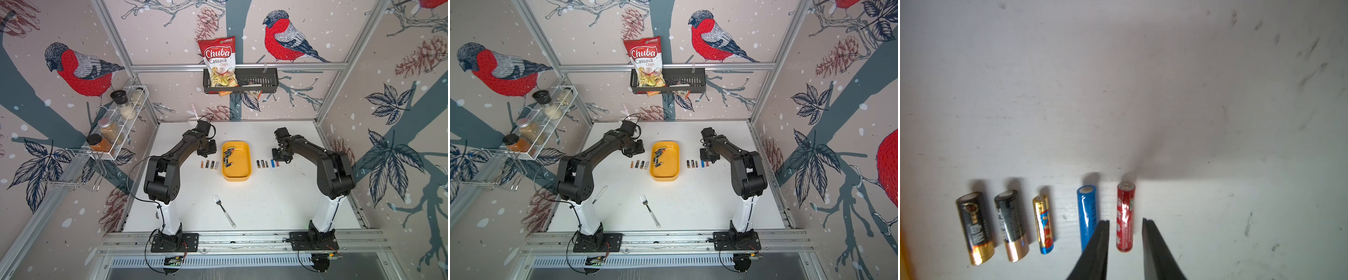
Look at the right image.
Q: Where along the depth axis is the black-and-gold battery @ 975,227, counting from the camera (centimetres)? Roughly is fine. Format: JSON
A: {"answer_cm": 11}
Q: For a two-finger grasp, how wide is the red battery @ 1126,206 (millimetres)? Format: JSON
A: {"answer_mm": 13}
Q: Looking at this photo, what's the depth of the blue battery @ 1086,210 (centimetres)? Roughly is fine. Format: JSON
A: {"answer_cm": 11}
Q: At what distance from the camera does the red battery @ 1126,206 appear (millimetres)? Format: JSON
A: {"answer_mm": 110}
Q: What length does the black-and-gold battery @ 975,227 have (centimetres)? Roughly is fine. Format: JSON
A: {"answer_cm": 5}
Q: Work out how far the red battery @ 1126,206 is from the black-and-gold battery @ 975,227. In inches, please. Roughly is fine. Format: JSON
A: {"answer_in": 4}
